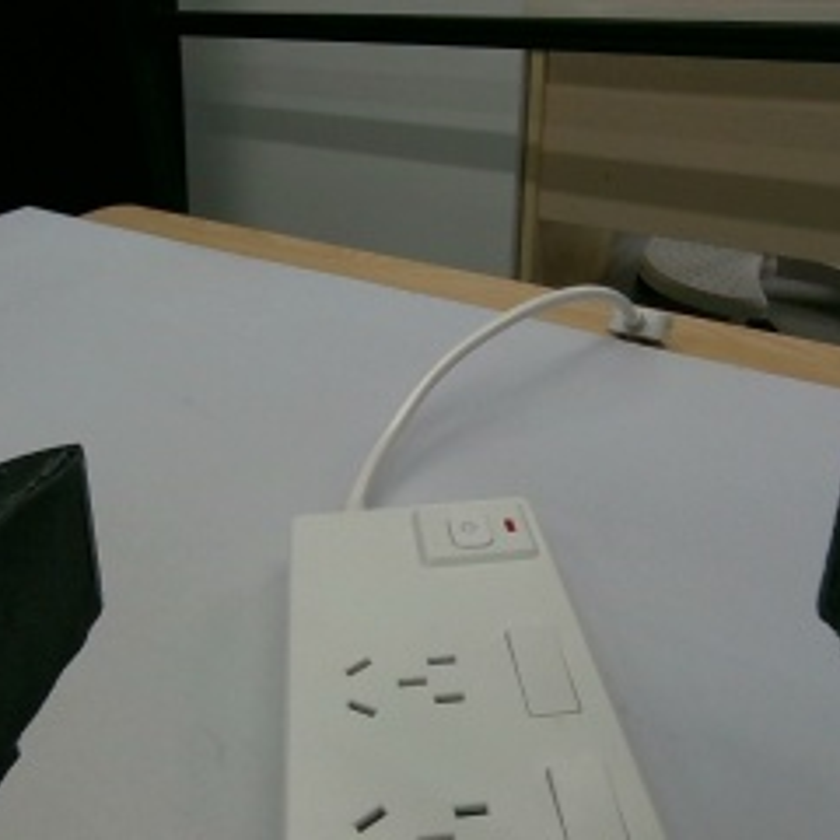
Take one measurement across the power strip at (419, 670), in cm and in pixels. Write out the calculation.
Physical size: about 8.2 cm
Edges: (292, 670), (593, 670)
Size in the image = 593 - 292 = 301 px
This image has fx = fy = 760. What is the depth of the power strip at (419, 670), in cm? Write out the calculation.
Depth = focal length * physical size / size in the image = 760 * 8.2 / 301 = 20.7 cm
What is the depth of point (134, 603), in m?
0.264
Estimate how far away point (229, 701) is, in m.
0.228
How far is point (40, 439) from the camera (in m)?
0.355
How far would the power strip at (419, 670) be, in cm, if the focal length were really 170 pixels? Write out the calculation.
Depth = focal length * physical size / size in the image = 170 * 8.2 / 301 = 4.6 cm
